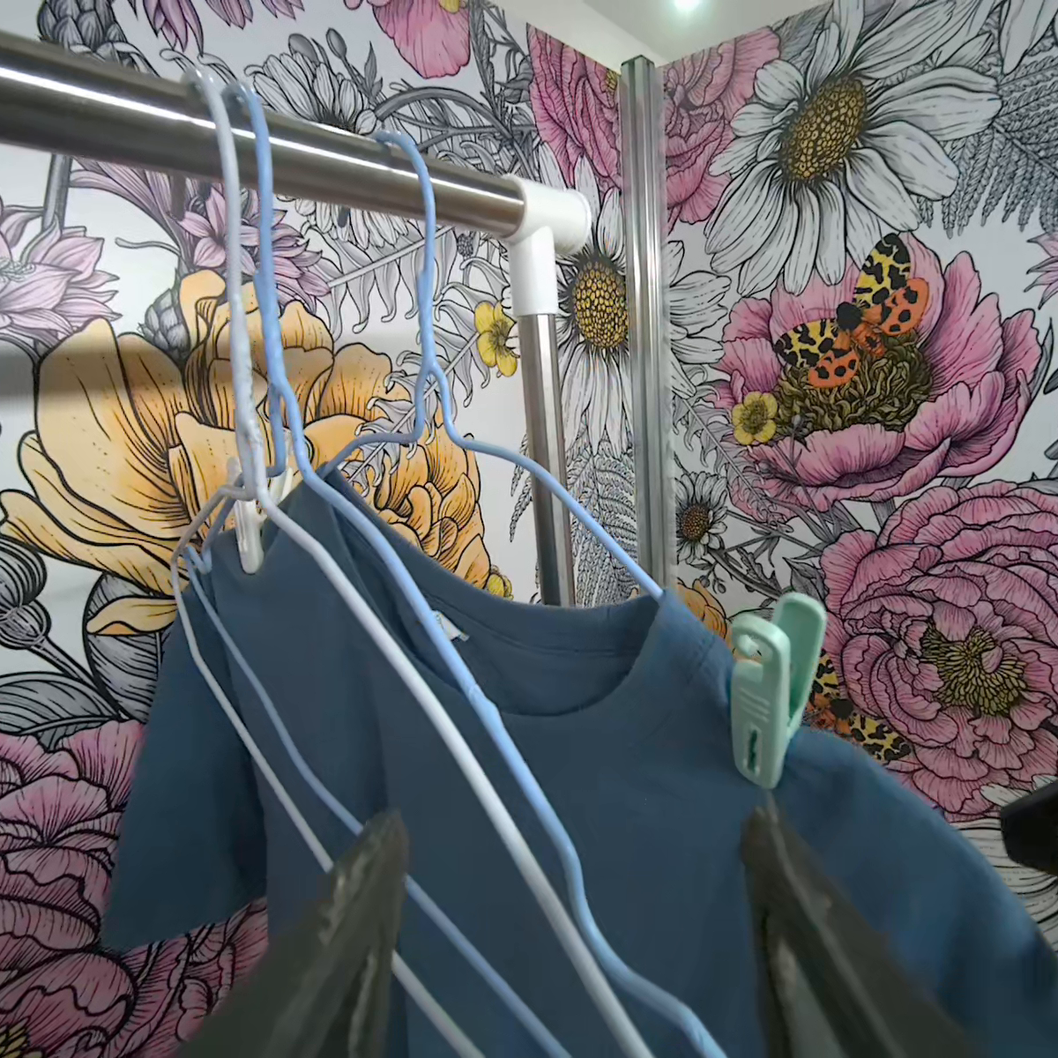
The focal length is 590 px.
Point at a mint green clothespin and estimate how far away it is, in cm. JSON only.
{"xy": [778, 644], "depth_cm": 13.0}
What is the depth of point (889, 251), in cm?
59.7
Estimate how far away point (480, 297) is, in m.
0.558
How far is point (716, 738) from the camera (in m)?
0.176
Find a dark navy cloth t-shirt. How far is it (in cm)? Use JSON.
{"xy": [607, 685], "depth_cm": 20.7}
